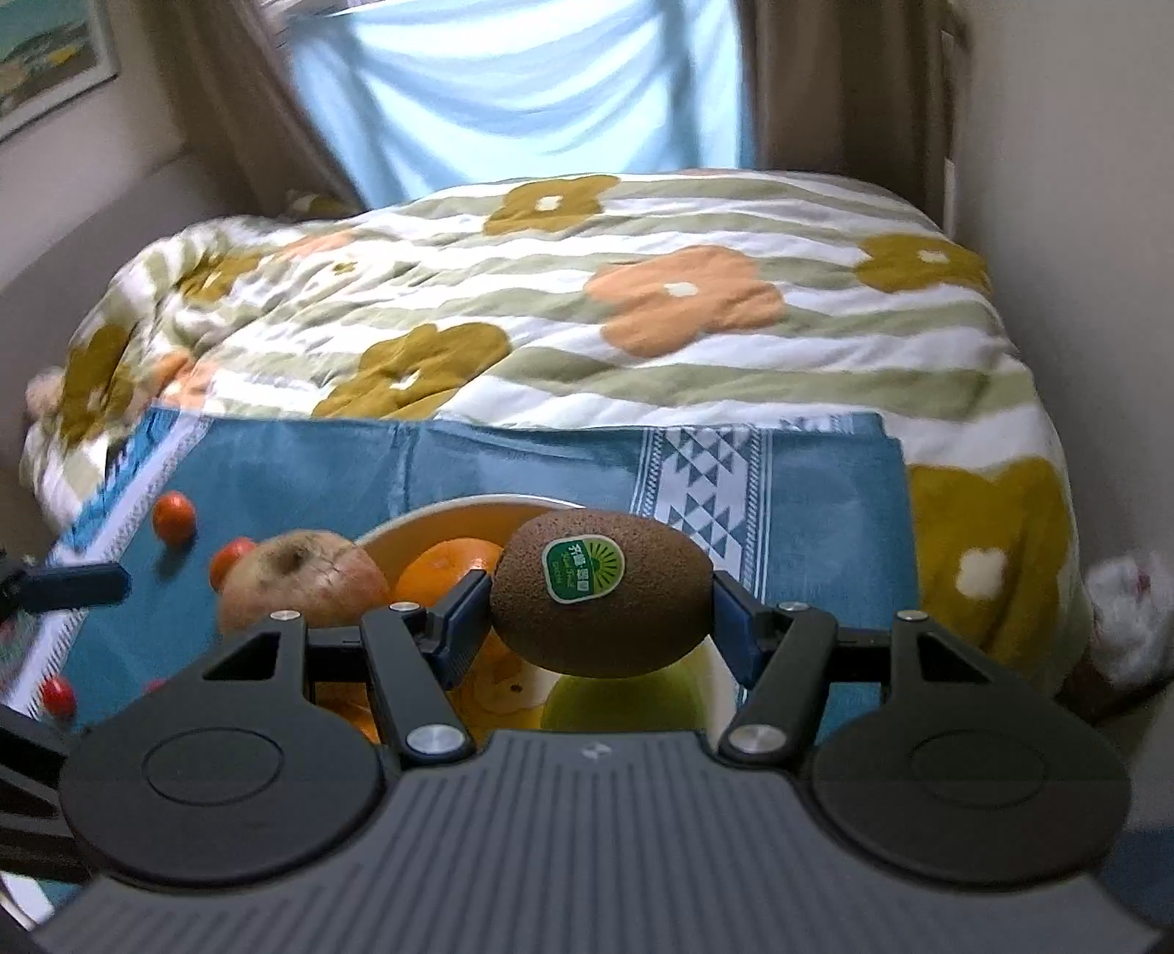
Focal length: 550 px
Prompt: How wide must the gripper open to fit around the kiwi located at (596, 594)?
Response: Approximately 52 mm

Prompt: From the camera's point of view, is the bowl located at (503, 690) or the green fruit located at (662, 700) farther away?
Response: The bowl

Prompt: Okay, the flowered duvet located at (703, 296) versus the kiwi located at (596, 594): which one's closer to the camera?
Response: The kiwi

